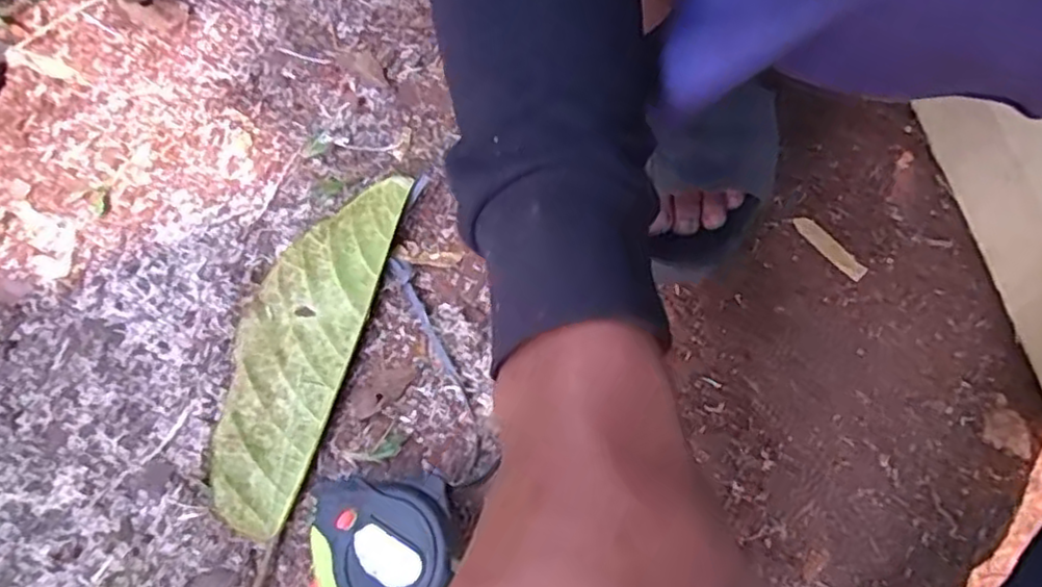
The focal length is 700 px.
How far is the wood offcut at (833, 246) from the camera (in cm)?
49.3
